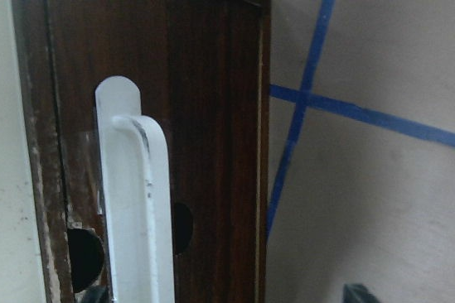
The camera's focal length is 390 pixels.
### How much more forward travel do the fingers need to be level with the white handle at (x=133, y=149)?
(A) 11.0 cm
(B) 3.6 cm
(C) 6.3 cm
C

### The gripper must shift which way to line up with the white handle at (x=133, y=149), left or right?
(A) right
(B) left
B

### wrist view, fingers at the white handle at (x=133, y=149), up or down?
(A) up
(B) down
A

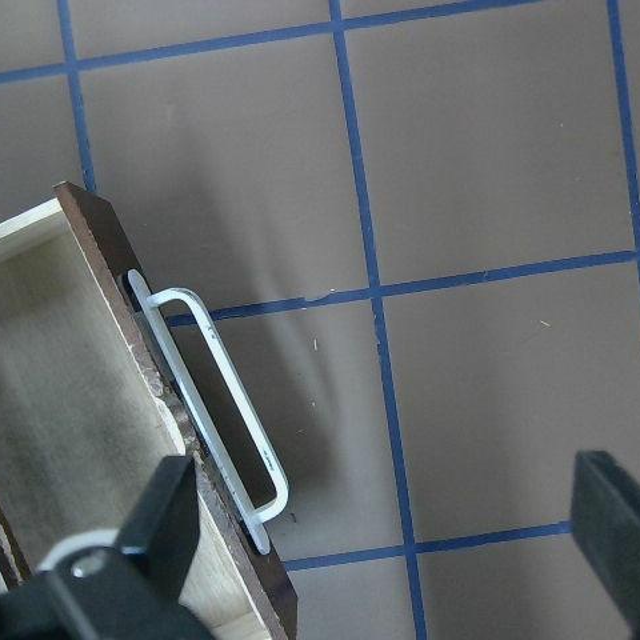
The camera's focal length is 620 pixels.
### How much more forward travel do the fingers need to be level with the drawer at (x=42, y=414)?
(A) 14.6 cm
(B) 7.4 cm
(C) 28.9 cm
C

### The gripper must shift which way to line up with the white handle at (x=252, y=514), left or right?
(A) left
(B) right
A

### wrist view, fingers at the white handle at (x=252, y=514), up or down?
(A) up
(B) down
B

